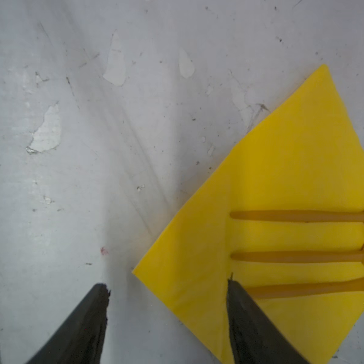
Q: Right or left: which way to slide the gripper toward the paper napkin near (286, 176)?
A) left
B) right
A: B
Q: How much farther forward along the tool axis is the paper napkin near (286, 176) than the fingertips?
A) 1.4 inches
B) 2.1 inches
C) 3.2 inches
A: C
Q: In the wrist cam, what up/down offset separates the end effector's pointing axis from the paper napkin near (286, 176)?
A: 0.6 inches up
